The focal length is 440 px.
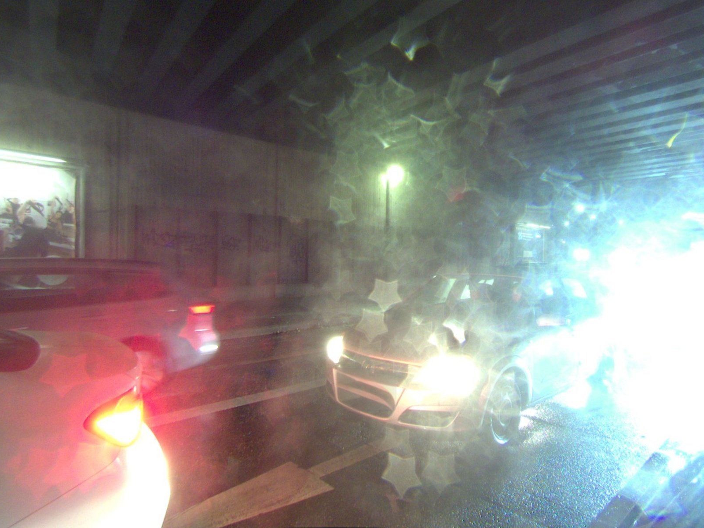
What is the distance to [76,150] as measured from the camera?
30.8ft

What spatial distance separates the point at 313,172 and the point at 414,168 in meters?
6.50

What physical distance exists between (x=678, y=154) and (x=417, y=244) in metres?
9.68

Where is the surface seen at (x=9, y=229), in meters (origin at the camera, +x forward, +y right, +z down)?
(8.55, -6.92, -0.66)

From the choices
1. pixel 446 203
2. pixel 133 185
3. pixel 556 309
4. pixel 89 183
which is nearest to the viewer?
pixel 556 309

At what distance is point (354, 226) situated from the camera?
15483 millimetres

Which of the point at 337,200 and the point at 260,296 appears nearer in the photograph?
the point at 260,296

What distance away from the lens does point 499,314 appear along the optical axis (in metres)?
5.05

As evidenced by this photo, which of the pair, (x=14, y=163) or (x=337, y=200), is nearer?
(x=14, y=163)

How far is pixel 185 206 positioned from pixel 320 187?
4.67 metres

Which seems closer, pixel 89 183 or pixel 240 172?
pixel 89 183

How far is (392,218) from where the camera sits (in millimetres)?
16912

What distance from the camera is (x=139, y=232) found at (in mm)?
10400

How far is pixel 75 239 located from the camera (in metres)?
9.34

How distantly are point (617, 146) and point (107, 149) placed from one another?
1543 cm

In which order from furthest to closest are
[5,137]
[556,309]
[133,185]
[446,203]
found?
[446,203] > [133,185] > [5,137] > [556,309]

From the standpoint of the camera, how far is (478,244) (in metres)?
21.5

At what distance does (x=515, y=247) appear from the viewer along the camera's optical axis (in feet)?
78.6

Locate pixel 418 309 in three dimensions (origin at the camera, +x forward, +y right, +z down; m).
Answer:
(4.83, 0.73, 0.49)

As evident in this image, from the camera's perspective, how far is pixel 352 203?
50.6 ft

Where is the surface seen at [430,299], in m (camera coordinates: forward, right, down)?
(5.57, 0.98, 0.43)

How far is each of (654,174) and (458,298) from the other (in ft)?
63.4

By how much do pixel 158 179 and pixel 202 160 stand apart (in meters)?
1.32
